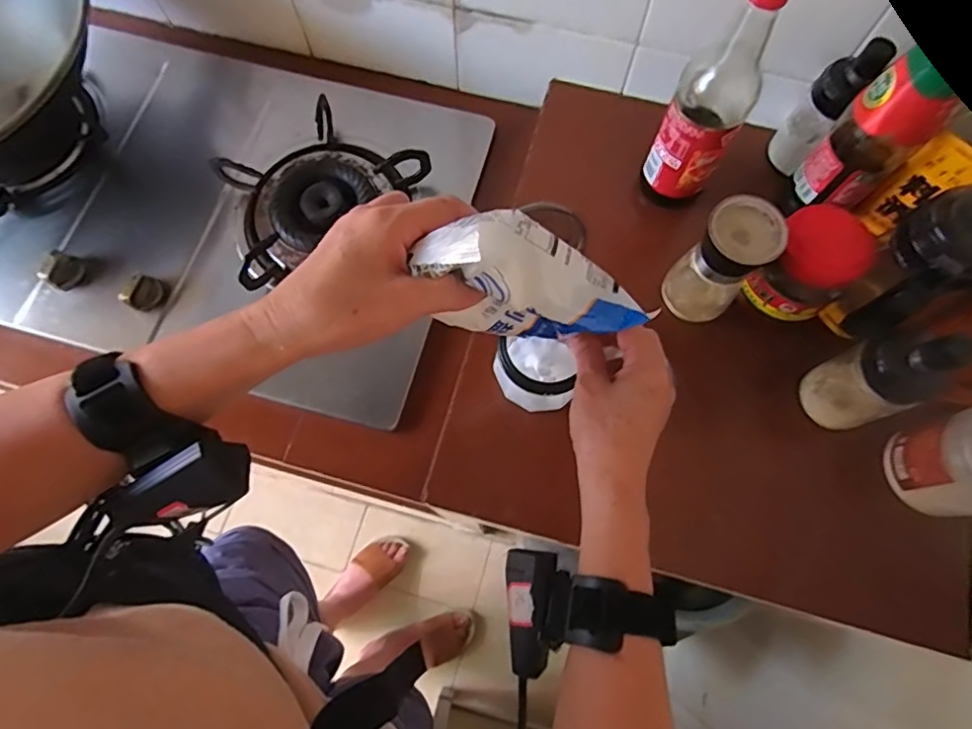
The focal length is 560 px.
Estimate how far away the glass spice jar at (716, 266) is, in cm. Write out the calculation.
Endpoints: (774, 205), (668, 311)
Actual size ≈ 13.5 cm
Apparent size = √((774 − 668)² + (311 − 205)²) = 150 px
Depth = focal length × actual size / apparent size = 560 × 13.5 / 150 = 50.4 cm
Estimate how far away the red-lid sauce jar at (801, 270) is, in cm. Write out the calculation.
Endpoints: (753, 307), (857, 217)
Actual size ≈ 12.0 cm
Apparent size = √((857 − 753)² + (307 − 217)²) = 138 px
Depth = focal length × actual size / apparent size = 560 × 12.0 / 138 = 48.7 cm
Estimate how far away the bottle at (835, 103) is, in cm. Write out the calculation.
Endpoints: (882, 37), (770, 165)
Actual size ≈ 16.9 cm
Apparent size = √((882 − 770)² + (165 − 37)²) = 170 px
Depth = focal length × actual size / apparent size = 560 × 16.9 / 170 = 55.7 cm
